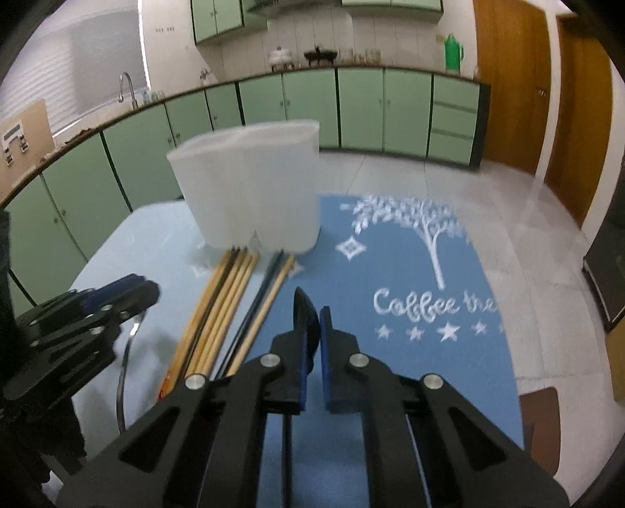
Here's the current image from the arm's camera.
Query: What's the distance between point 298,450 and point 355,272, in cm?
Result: 16.3 centimeters.
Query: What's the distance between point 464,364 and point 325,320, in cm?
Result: 12.8 centimeters.
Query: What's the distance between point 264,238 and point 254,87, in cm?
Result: 212.7 centimeters.
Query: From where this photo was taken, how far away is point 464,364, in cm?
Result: 14.4 centimeters.
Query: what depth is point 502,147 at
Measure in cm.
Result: 168.4 centimeters.
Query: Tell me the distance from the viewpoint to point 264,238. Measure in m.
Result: 0.251 meters.
